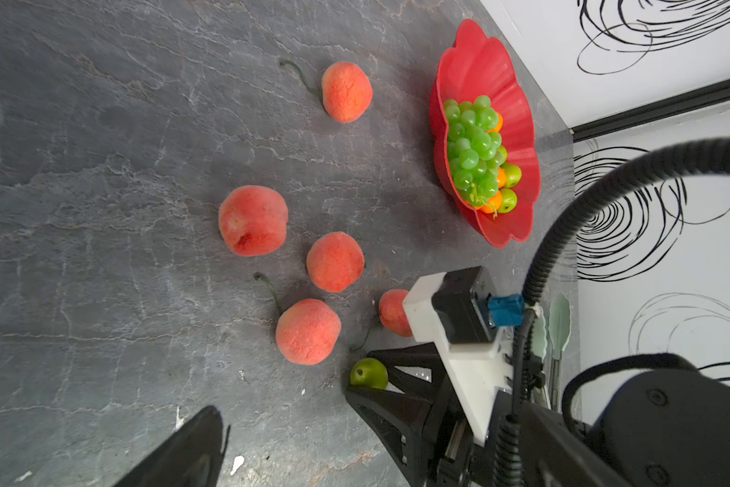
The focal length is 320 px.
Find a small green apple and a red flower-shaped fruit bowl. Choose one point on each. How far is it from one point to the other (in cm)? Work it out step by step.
Small green apple: at (369, 374), depth ≈ 25.1 cm
Red flower-shaped fruit bowl: at (480, 63), depth ≈ 41.1 cm
Offset across the image ≈ 34.4 cm
Depth offset = 41.1 − 25.1 = 16.0 cm
Straight-line distance = √(offset across the image² + depth offset²) = √(34.4² + 16.0²) = 37.9 cm
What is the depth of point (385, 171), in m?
0.32
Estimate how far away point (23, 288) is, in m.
0.15
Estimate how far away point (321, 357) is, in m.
0.21
